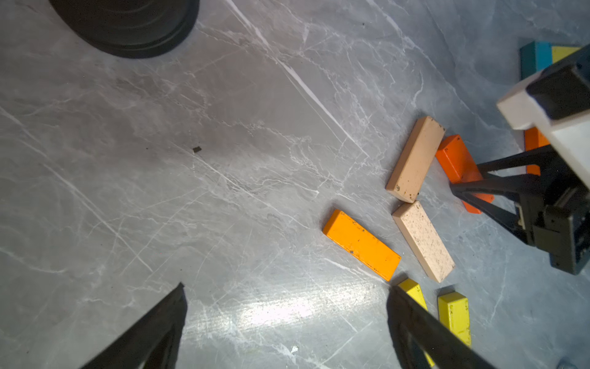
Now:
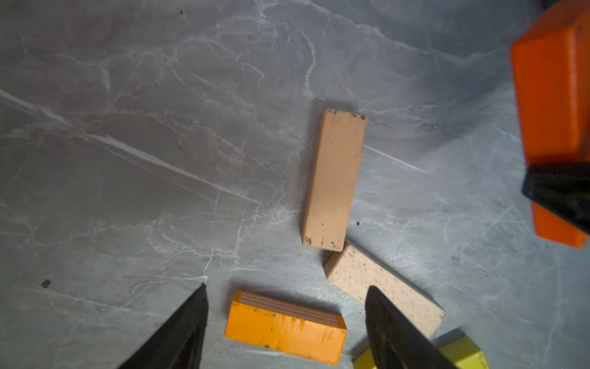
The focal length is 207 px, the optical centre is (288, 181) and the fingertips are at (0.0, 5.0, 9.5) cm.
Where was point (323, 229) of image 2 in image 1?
[407, 184]
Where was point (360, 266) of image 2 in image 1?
[420, 216]
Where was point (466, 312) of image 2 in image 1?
[458, 275]
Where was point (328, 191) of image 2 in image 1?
[416, 162]
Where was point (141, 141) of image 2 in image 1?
[311, 83]
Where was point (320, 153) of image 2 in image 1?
[418, 138]
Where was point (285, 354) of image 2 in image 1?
[360, 262]
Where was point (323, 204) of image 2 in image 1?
[412, 169]
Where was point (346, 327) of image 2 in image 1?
[400, 256]
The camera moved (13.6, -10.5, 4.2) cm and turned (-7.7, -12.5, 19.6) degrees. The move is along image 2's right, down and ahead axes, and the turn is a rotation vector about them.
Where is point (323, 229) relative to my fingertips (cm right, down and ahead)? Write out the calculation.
In image 1: (407, 184)
Lens distortion: small
Corrected for the turn = (407, 184) rotated by (7.7, 12.5, -19.6) degrees = (467, 98)
Shift in x = 467 − 323 = 144 px
Pixels from centre = 467 − 288 = 179 px
Depth = (focal length × move right − pixels from centre × move ahead) ÷ shift = (207 × 13.6 − 179 × 4.2) ÷ 144 = (2815.2 − 751.8) ÷ 144 = 2063.4 ÷ 144 = 14.3 cm
Right of the camera ≈ 2.4 cm
Down from the camera ≈ 3.1 cm
Offset = (right, down, depth) − fingertips = (2.4, 3.1, 14.3) − (0.0, 5.0, 9.5) = (2.4, -1.9, 4.8) cm
Would the fingertips close on that exact spot? no
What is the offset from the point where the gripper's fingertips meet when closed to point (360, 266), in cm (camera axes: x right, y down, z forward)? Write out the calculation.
In image 1: (420, 216)
Lens distortion: small
Corrected for the turn = (420, 216) rotated by (7.7, 12.5, -19.6) degrees = (495, 128)
Shift in y = 128 − 266 = -138 px
Pixels from centre = 128 − 181 = -53 px
Depth = (focal length × move down − pixels from centre × move ahead) ÷ shift = (207 × (-10.5) − (-53) × 4.2) ÷ (-138) = (-2173.5 − (-222.6)) ÷ (-138) = -1950.9 ÷ (-138) = 14.1 cm
Right of the camera ≈ 4.9 cm
Down from the camera ≈ 5.5 cm
Offset = (right, down, depth) − fingertips = (4.9, 5.5, 14.1) − (0.0, 5.0, 9.5) = (4.9, 0.5, 4.6) cm
Would the fingertips close on that exact spot? no
